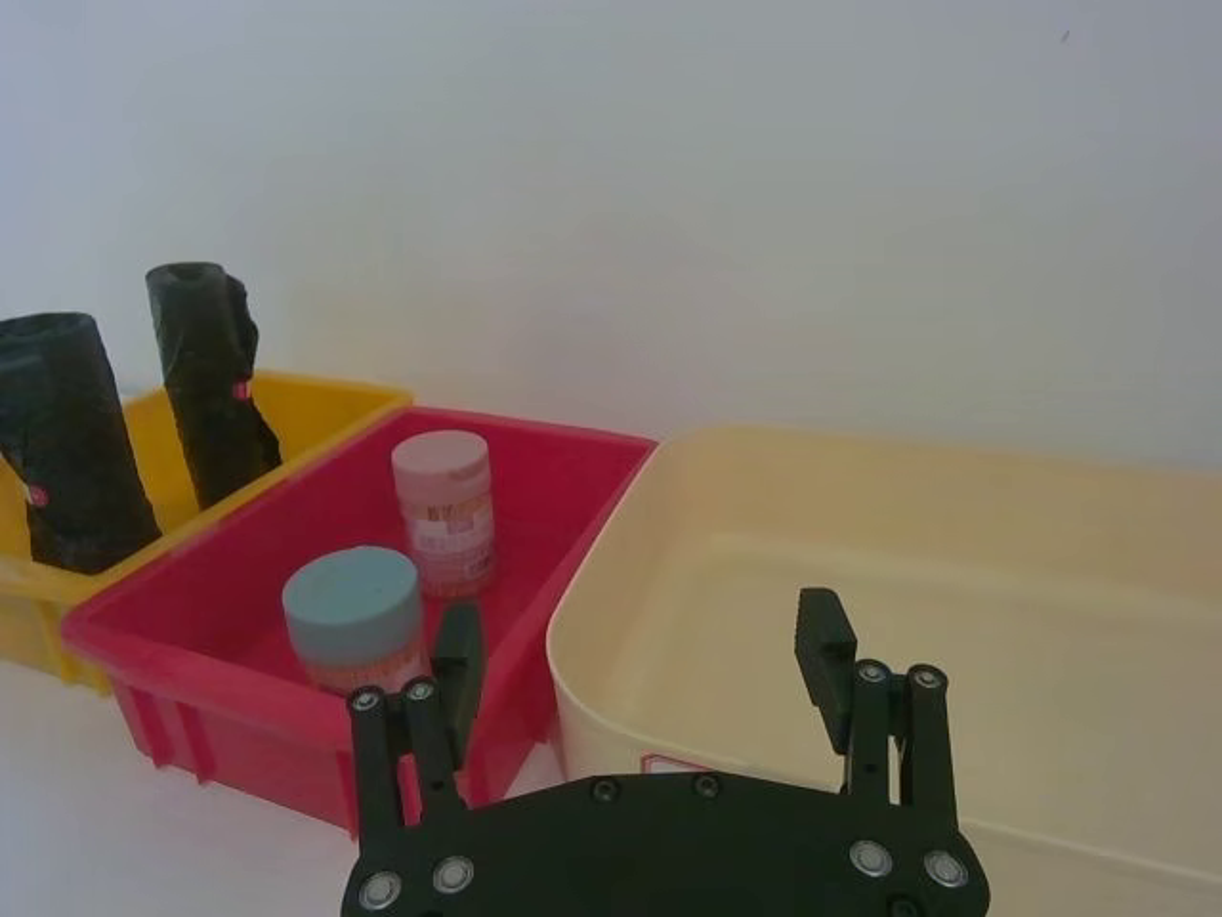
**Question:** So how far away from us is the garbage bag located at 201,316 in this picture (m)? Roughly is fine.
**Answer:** about 0.41 meters

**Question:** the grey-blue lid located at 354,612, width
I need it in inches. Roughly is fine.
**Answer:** about 2 inches

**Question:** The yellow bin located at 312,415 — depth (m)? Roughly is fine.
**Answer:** about 0.53 meters

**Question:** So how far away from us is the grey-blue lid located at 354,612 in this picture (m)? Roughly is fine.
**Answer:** about 0.27 meters

